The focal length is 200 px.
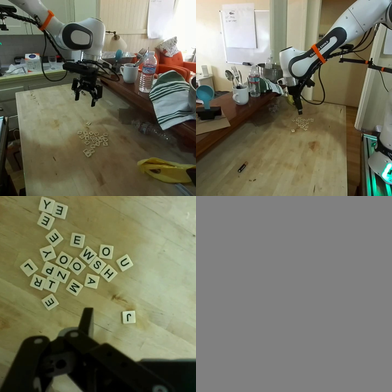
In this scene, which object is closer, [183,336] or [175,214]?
[175,214]

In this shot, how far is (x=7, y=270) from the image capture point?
0.295 m

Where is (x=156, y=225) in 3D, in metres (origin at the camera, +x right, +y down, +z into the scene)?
(0.082, -0.096, 0.279)

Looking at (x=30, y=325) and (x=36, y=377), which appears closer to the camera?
(x=36, y=377)

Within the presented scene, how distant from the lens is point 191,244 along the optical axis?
0.917ft

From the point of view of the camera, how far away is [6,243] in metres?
0.291

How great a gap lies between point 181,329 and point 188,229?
0.147 metres

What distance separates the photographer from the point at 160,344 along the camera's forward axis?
299 millimetres

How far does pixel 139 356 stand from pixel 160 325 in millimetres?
59

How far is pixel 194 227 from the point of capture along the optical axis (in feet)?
0.907

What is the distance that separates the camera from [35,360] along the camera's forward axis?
9.4 centimetres

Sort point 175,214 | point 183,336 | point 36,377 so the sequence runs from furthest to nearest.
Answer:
point 183,336 → point 175,214 → point 36,377

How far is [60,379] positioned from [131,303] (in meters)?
0.161

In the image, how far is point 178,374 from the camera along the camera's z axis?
0.277 ft

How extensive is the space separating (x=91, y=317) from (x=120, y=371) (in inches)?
2.60

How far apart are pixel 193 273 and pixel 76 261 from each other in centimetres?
17.1

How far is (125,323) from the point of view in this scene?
29.5 centimetres

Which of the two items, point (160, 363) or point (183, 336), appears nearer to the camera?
point (160, 363)

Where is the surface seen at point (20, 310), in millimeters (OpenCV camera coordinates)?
(-114, 24, 301)

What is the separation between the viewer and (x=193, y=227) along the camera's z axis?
27.6 centimetres

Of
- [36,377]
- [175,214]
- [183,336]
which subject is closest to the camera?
[36,377]

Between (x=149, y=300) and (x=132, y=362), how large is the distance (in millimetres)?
217

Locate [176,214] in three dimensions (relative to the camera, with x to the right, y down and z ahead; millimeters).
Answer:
(111, -112, 276)
